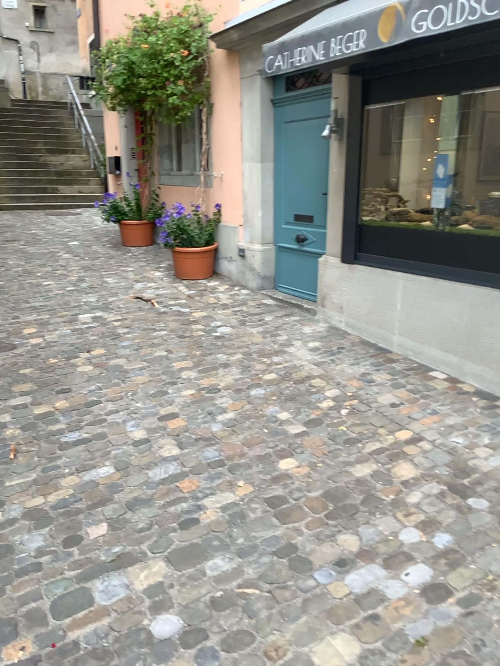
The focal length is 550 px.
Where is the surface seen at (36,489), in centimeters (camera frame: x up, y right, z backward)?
(-74, -96, -251)

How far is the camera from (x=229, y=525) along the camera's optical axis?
228 cm

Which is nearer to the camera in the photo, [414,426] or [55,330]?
[414,426]

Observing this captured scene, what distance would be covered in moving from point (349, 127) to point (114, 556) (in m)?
3.43

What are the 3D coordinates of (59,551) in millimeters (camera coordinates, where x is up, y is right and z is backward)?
(-873, -730, -2135)

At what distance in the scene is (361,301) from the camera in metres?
4.33

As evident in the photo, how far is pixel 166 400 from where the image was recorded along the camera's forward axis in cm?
331

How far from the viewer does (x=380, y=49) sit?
298 centimetres

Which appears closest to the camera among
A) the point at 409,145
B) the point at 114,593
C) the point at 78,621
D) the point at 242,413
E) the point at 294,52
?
the point at 78,621

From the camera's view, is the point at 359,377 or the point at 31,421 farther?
the point at 359,377

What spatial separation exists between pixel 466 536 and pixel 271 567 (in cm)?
81

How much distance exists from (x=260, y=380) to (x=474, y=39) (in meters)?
2.21

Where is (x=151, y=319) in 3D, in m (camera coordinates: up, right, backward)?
(0.05, -0.83, -4.69)

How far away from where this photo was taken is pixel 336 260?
451cm

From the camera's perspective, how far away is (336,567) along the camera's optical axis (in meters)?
2.05

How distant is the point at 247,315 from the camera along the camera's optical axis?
4.89 m

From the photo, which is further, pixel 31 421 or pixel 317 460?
pixel 31 421

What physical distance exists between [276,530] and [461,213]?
2644mm

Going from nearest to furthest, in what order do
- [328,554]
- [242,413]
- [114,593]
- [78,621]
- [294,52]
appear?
[78,621] < [114,593] < [328,554] < [242,413] < [294,52]

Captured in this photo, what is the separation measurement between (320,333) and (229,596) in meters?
2.74

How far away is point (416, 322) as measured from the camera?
3869 mm

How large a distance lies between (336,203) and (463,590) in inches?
124

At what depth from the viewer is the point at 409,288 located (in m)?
3.90
